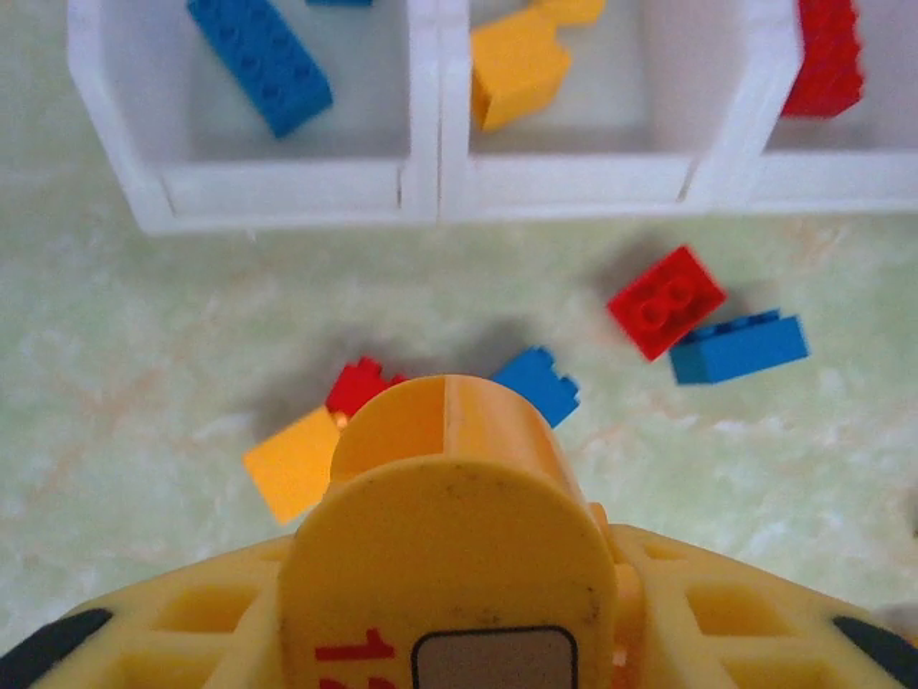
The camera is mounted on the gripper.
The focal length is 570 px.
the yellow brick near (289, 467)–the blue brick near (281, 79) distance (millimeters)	165
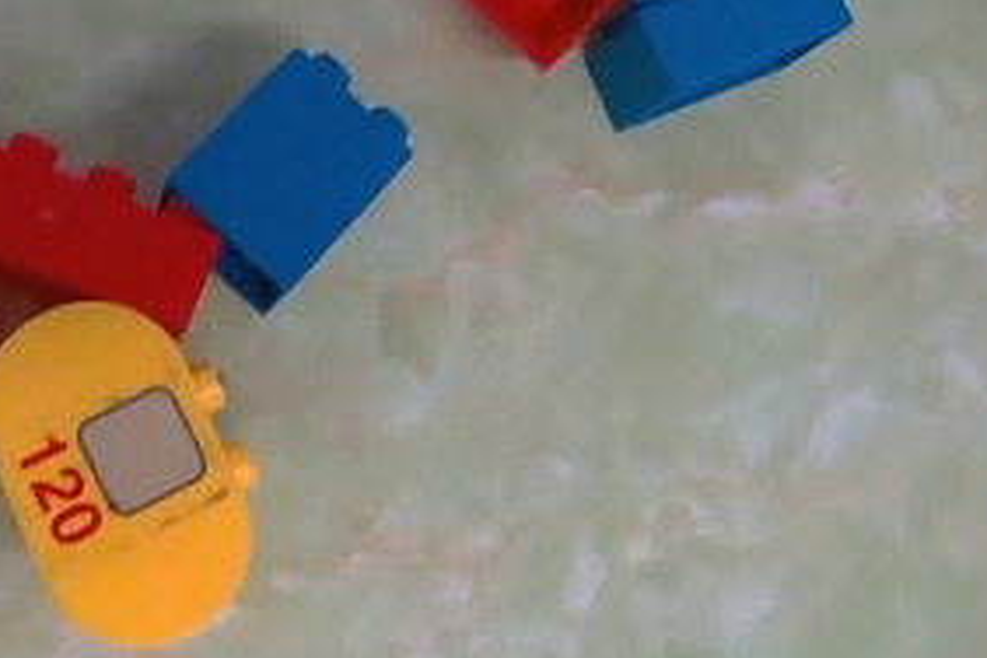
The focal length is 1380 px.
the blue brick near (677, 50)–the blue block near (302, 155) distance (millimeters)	84
